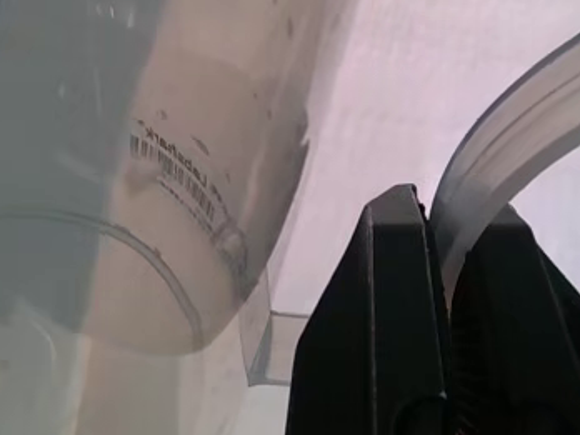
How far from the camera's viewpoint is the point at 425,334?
68mm

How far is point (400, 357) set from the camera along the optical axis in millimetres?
66

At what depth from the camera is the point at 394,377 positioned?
0.064 metres

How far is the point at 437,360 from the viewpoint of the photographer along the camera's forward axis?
6.6cm

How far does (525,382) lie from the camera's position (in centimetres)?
6.4

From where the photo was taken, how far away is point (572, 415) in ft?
0.203

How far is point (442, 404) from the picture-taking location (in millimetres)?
64

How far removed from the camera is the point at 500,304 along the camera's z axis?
0.229ft
